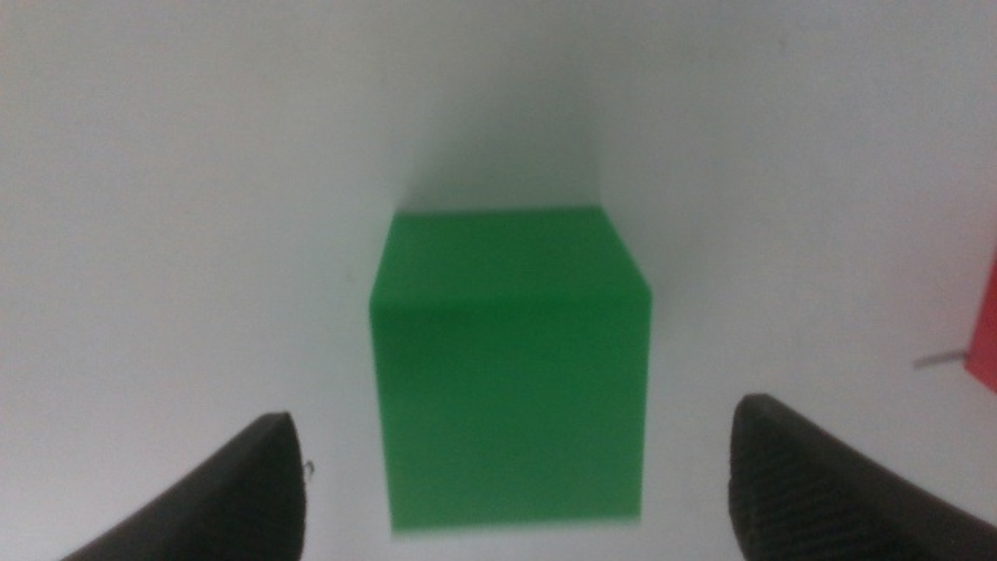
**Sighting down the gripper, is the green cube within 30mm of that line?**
Yes.

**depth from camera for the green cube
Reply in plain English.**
By my estimate, the green cube is 118mm from the camera.

